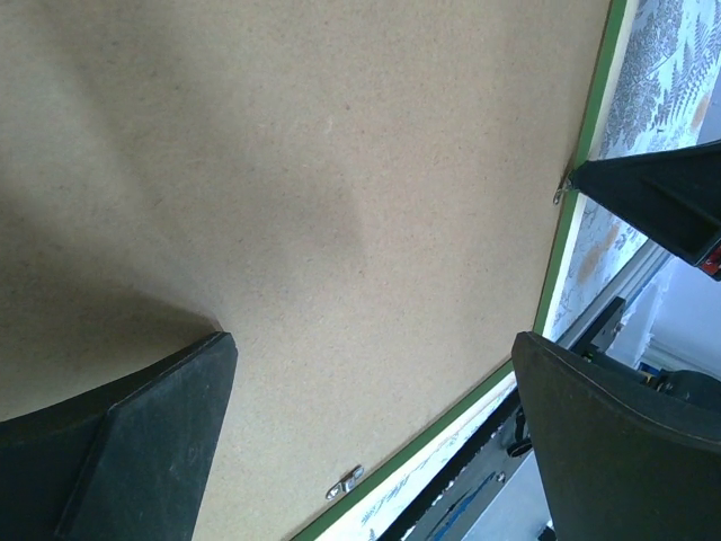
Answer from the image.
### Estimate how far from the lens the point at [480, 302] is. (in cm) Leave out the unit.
27.1

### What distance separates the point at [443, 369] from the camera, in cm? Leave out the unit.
27.2

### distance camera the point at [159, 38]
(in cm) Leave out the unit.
10.5

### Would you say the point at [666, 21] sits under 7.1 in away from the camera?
no

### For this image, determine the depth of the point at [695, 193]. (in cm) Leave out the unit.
24.9

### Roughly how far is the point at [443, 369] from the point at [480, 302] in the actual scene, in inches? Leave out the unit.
1.7

